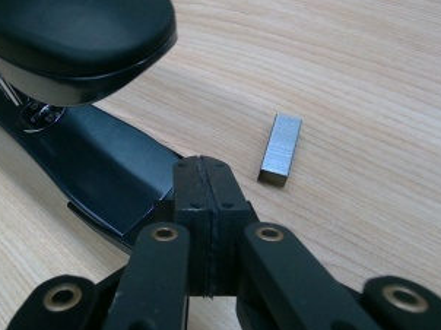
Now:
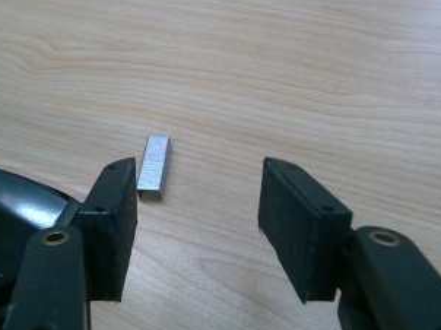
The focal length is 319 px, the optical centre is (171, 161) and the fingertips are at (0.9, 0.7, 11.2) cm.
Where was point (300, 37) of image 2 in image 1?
out of view
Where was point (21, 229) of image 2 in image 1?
[130, 182]
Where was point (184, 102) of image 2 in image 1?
[315, 84]
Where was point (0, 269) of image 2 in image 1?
[105, 217]
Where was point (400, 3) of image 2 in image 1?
out of view
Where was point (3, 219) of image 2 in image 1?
[112, 167]
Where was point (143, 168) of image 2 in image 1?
[270, 148]
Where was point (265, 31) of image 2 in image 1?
[420, 17]
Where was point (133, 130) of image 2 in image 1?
[254, 103]
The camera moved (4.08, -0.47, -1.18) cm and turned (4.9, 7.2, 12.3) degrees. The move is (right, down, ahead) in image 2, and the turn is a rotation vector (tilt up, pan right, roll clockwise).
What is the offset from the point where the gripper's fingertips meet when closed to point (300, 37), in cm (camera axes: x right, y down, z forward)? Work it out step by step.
Same point in image 1: out of view, so can't triangulate
Depth ≈ 22.9 cm
Right of the camera = (x - centre x) · depth / focal length = (300 - 171) · 22.9 / 319 = 9.3 cm
Down from the camera = (y - centre y) · depth / focal length = (37 - 161) · 22.9 / 319 = -8.9 cm
Offset = (right, down, depth) - fingertips = (9.3, -8.9, 22.9) - (0.9, 0.7, 11.2) = (8.4, -9.6, 11.7) cm
Between the fingers? no
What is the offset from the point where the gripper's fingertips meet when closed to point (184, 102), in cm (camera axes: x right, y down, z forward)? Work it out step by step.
Same point in image 1: (315, 84)
Lens distortion: small
With the camera's turn undone = (315, 84) rotated by (-4.9, -7.2, -12.3) degrees = (252, 92)
Shift in x = 252 - 184 = 68 px
Pixels from centre = 252 - 171 = 81 px
Depth = (focal length · move right - pixels from centre · move ahead) / shift = (319 · 4.08 - 81 · (-1.18)) / 68 = (1301.52 - (-95.58)) / 68 = 1397.1 / 68 = 20.5 cm
Right of the camera = (x - centre x) · depth / focal length = (184 - 171) · 20.5 / 319 = 0.8 cm
Down from the camera = (y - centre y) · depth / focal length = (102 - 161) · 20.5 / 319 = -3.8 cm
Offset = (right, down, depth) - fingertips = (0.8, -3.8, 20.5) - (0.9, 0.7, 11.2) = (-0.1, -4.5, 9.3) cm
Between the fingers? no
